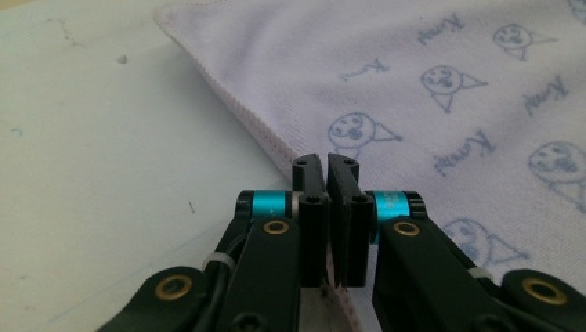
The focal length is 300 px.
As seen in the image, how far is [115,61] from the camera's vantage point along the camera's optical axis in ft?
0.530

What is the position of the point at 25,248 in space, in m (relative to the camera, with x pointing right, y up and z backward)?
(-0.098, -0.030, -0.109)

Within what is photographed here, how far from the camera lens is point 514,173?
0.119m

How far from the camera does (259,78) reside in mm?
150

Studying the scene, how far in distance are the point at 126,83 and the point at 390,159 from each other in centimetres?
13.4

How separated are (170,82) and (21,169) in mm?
73

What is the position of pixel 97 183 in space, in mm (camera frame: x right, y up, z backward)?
(-80, -7, -122)

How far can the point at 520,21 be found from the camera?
0.554ft

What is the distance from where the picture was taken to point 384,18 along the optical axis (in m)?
0.173

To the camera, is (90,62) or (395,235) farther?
(90,62)

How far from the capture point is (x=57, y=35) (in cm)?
17.6

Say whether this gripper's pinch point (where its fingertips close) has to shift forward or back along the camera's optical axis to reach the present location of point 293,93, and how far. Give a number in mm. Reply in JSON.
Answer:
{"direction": "forward", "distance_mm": 31}

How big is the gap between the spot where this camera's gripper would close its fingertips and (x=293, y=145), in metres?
0.018

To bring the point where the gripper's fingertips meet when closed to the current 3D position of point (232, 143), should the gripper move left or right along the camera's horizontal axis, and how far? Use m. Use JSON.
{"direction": "left", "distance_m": 0.036}

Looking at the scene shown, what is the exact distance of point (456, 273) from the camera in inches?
2.23

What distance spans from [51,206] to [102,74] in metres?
0.076

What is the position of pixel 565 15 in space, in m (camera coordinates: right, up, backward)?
(0.155, 0.085, -0.170)

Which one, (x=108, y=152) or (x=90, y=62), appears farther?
(x=90, y=62)

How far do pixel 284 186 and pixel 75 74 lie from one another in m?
0.137

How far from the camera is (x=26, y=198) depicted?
0.119 meters

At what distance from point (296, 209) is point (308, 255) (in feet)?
0.039

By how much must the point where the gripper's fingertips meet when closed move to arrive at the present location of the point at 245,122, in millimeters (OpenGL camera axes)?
(-31, 27, -18)

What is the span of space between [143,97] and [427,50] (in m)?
0.148

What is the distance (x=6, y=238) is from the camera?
111mm

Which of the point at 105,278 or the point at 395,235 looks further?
the point at 105,278

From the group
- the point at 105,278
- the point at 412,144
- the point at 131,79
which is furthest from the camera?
the point at 131,79

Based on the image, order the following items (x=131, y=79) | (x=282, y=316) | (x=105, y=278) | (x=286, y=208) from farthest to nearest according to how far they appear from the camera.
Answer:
(x=131, y=79), (x=105, y=278), (x=286, y=208), (x=282, y=316)
